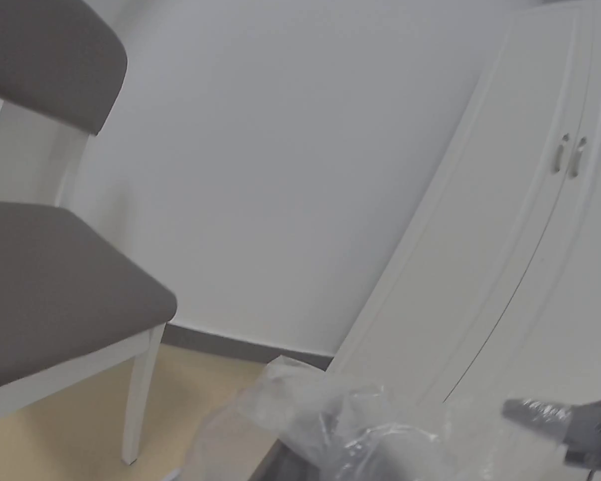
what's the real distance the spot at pixel (x=342, y=277) to the spot at pixel (x=328, y=325)
In metres, please. No need to be exact. Digits only. -> 0.22
How far away from the viewer does the spot at pixel (x=407, y=302) sit in metres? No need to be exact. Digits only. -> 0.67
Looking at this photo, what's the depth of the spot at pixel (x=342, y=277) in metres? No need to be exact. Digits only. -> 1.01
Looking at this photo, what's the depth of the spot at pixel (x=273, y=101) in metres? No need to be exact. Digits only. -> 0.74
what is distance of the spot at pixel (x=328, y=325) to the camera
In metres, please. No need to be exact. Digits only. -> 1.05
camera to the spot at pixel (x=440, y=170) distance pls
In metres, please. No need to be exact. Digits only. -> 0.74
Measure how far the spot at pixel (x=440, y=170) and the spot at pixel (x=220, y=107) are from each other. In metres, please. No need to be exact. Digits only. -> 0.70
quick check: the spot at pixel (x=495, y=243) or the spot at pixel (x=220, y=107) closer to cam? -> spot at pixel (x=495, y=243)
